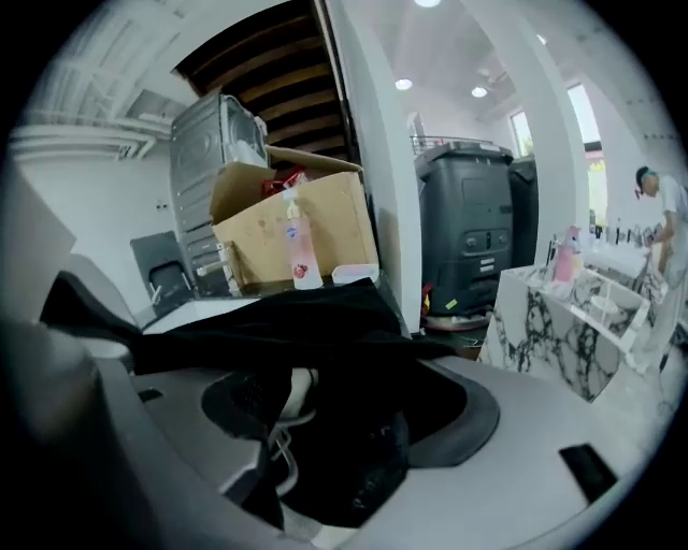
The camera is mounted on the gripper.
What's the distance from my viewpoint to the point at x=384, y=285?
0.389 metres
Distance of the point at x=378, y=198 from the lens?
1.057 metres
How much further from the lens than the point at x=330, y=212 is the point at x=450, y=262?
0.342 metres
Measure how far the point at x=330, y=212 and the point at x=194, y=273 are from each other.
1.086 metres
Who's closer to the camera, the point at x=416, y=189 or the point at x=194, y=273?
The point at x=416, y=189
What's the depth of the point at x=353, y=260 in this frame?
0.479 metres
